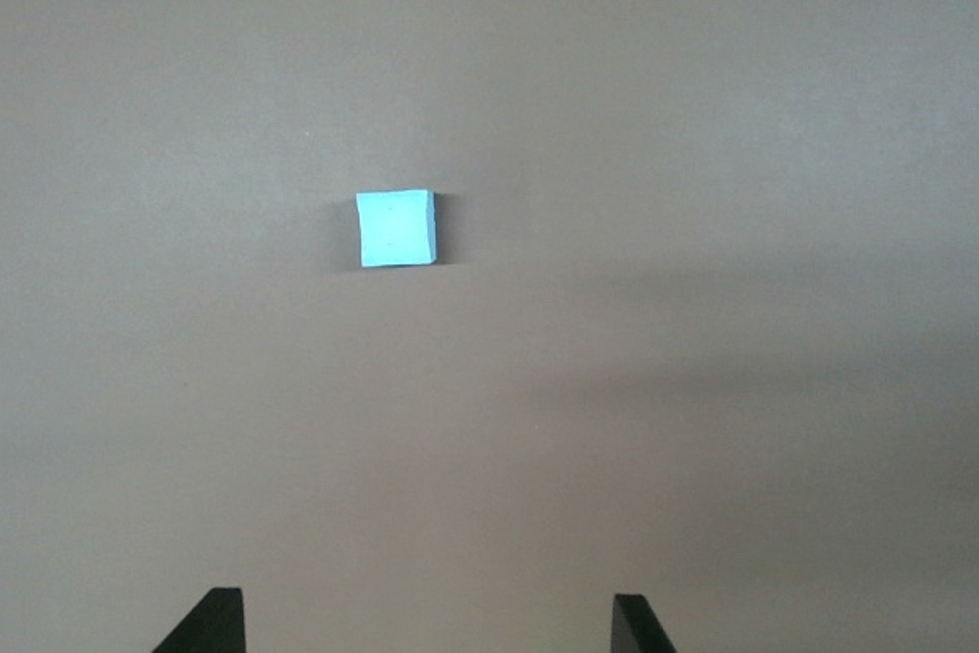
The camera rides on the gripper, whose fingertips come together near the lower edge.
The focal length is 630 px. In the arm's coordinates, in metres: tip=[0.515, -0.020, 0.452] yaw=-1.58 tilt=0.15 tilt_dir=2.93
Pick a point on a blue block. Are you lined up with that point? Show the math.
Blue block: at (395, 218)
Going straight down, the gripper lands at: (471, 349)
Gap right in the picture ≈ -0.059 m
Gap up in the picture ≈ 0.121 m
Picture right, in the arm's axes = (cos(yaw), sin(yaw)) = (cos(-1.58), sin(-1.58)) = (-0.009, -1.000)
Picture up, in the arm's axes = (-sin(yaw), cos(yaw)) = (1.000, -0.009)
Move = gap right × picture right + gap up × picture up = -0.059 × (-0.009, -1.000) + 0.121 × (1.000, -0.009) = (0.122, 0.058) m
Goal = tip + move = (0.515, -0.020) + (0.122, 0.058) = (0.637, 0.038) m
Length of the move = √(0.122² + 0.058²) = 0.135 m
Lined up (within 0.02 m)? 0.135 ≥ 0.02, so no
